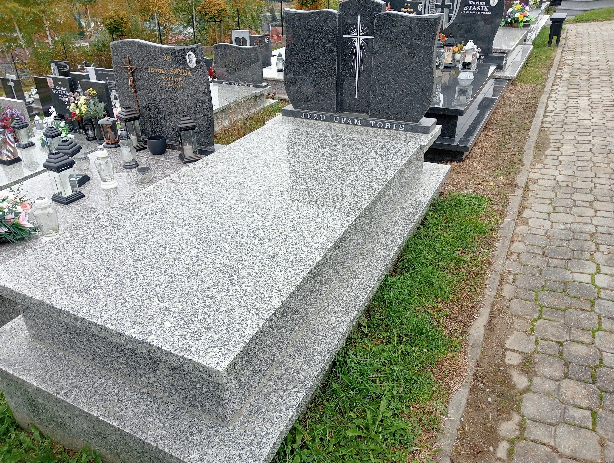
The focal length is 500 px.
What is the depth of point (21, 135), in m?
3.97
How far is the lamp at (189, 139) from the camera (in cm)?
302.2
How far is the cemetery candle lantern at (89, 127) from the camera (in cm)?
415.7
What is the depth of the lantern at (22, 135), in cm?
402.7
